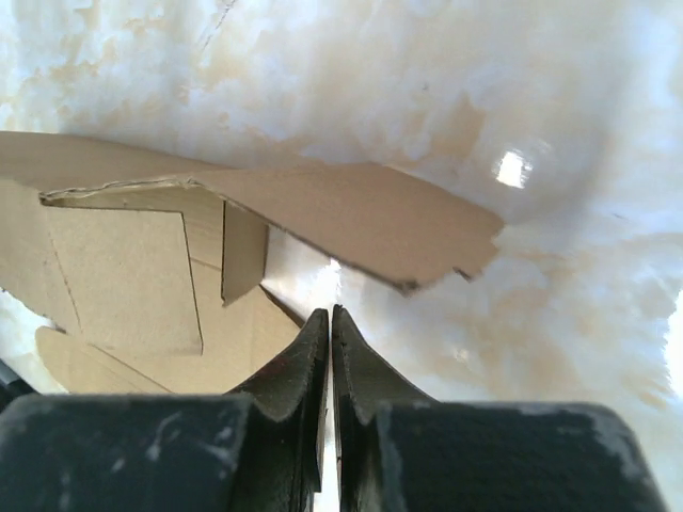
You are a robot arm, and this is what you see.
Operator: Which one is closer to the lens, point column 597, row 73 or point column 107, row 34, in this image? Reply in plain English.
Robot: Should be point column 597, row 73.
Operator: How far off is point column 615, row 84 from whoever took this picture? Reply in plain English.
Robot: 0.113 meters from the camera.
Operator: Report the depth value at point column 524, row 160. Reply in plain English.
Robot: Point column 524, row 160 sits about 0.128 meters away.
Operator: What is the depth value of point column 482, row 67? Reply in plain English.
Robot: Roughly 0.129 meters from the viewpoint.
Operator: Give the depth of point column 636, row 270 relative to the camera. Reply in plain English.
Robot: About 0.118 meters.
